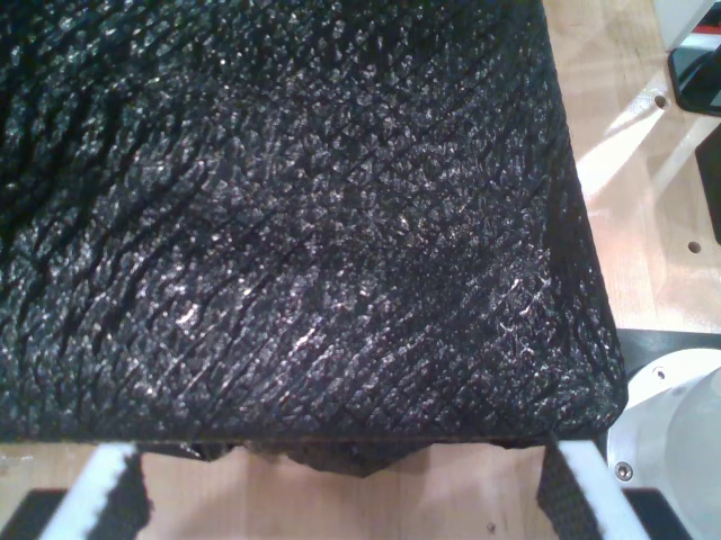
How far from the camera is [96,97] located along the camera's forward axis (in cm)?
26.5

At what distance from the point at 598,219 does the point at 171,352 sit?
0.855 feet

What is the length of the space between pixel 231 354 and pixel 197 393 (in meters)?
0.02

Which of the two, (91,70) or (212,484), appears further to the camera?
(212,484)

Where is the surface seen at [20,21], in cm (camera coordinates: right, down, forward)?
(-13.7, -10.2, 27.7)

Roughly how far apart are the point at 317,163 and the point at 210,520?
0.528ft

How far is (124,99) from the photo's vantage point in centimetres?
26.6

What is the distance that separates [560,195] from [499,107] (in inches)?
1.86

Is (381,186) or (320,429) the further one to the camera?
(381,186)

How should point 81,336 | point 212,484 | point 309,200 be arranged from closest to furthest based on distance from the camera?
point 81,336, point 309,200, point 212,484

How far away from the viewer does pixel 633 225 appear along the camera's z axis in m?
0.39

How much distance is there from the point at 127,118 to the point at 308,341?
0.366 feet

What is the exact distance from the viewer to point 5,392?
21.5 centimetres

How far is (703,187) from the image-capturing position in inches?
16.02

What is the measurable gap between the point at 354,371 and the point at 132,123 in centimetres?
12.7

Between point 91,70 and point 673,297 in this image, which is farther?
point 673,297

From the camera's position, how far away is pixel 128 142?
0.843 feet

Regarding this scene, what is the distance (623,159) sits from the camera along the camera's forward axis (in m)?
0.41

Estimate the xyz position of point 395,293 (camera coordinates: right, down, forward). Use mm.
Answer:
(12, 6, 246)

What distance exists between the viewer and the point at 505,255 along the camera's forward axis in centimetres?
26.1

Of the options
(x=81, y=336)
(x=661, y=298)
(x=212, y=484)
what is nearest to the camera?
(x=81, y=336)

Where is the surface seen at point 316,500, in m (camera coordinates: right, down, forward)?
(-0.020, 0.101, 0.309)

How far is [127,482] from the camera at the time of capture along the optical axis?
0.414 feet
